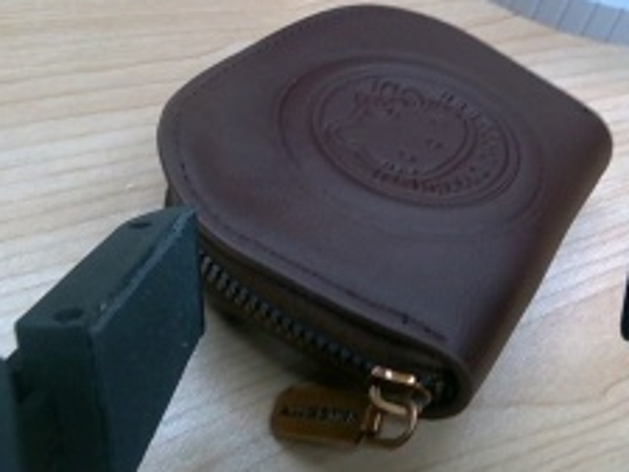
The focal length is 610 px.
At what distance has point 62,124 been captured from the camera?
16.5 cm

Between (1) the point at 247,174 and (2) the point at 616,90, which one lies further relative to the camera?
(2) the point at 616,90

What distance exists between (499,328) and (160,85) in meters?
0.121

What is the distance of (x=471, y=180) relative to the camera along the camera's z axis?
0.130 metres

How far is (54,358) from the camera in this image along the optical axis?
65mm

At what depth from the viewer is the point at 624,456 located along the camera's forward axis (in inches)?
5.07

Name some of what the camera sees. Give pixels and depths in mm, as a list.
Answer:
- pouch (392,155): 132 mm

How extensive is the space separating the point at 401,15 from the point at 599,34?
0.106 meters

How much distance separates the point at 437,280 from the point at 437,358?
0.050 ft

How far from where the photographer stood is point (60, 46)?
18.4 centimetres

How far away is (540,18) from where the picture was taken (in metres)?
0.229

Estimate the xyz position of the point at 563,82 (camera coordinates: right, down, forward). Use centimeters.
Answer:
(8.9, -5.5, 20.9)

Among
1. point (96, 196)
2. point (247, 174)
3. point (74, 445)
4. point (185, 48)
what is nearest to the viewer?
point (74, 445)

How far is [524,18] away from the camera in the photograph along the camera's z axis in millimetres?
231

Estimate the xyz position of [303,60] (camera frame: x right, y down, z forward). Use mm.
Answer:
(-3, -43, 148)

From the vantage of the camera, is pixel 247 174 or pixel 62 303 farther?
pixel 247 174

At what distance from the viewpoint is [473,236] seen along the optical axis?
12.0cm

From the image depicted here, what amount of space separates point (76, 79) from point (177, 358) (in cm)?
11.9
